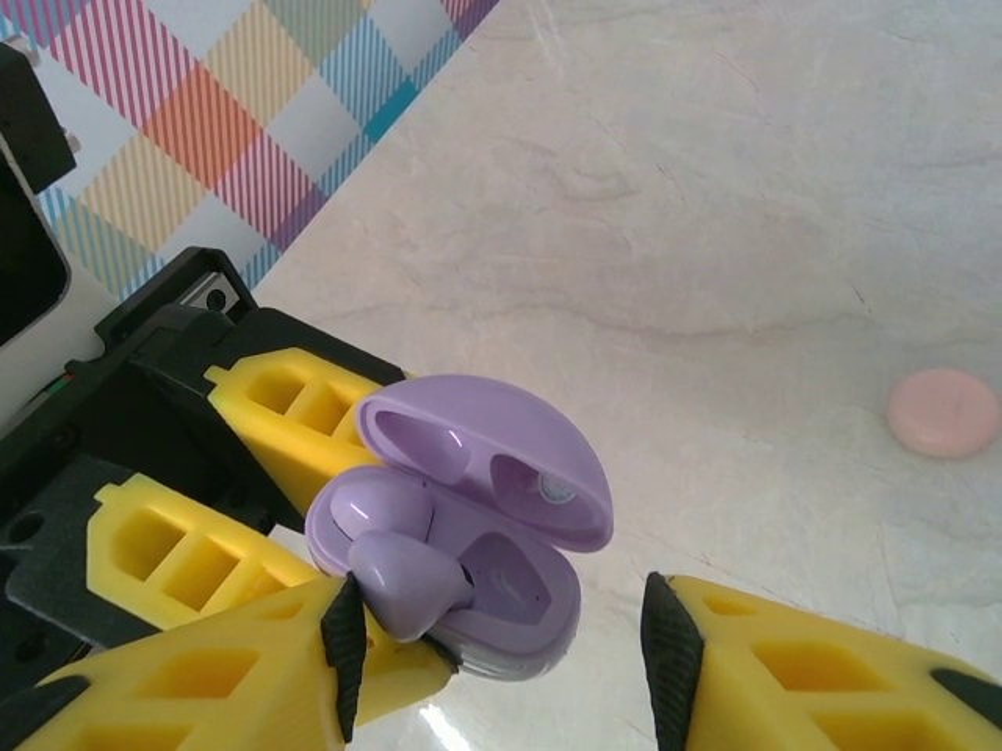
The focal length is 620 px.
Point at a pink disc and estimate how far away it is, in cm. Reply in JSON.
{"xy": [941, 413], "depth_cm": 32.2}
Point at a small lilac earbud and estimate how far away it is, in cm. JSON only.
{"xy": [381, 504], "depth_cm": 9.9}
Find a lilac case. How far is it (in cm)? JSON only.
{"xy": [512, 476], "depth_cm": 10.3}
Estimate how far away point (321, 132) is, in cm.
70.0
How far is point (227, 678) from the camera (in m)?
0.070
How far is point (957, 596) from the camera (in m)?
0.302
